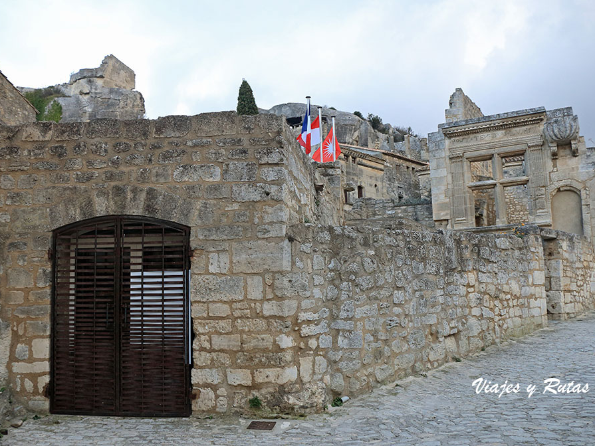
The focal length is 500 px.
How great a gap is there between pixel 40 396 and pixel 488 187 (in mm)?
14656

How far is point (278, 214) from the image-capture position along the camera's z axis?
4634mm

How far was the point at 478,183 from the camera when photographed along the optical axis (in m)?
16.4

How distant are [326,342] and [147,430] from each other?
5.81ft

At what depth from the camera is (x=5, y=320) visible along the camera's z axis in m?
4.79

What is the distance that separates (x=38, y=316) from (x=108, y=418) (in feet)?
3.88

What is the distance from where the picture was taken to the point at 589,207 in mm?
14785

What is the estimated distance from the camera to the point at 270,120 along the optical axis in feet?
15.9

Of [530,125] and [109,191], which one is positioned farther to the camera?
[530,125]

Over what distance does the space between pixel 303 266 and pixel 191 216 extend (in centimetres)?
116

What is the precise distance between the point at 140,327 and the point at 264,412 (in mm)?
1403

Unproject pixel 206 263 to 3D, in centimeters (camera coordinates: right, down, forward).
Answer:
(-85, 38, 467)

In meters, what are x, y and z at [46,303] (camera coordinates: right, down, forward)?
(-2.41, 0.77, 4.78)

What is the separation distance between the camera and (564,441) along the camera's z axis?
371 centimetres

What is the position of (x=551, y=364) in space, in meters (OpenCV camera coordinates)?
(3.16, 1.77, 6.39)

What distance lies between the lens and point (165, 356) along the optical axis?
467cm

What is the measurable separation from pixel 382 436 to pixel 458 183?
14.0 metres

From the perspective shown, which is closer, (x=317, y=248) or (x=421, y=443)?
(x=421, y=443)

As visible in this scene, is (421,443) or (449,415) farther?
(449,415)

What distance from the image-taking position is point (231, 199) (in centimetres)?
472

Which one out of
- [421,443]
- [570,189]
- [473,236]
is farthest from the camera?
[570,189]

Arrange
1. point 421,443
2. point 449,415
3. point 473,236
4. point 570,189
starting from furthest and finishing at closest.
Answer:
point 570,189 > point 473,236 > point 449,415 > point 421,443

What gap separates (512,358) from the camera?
6847mm
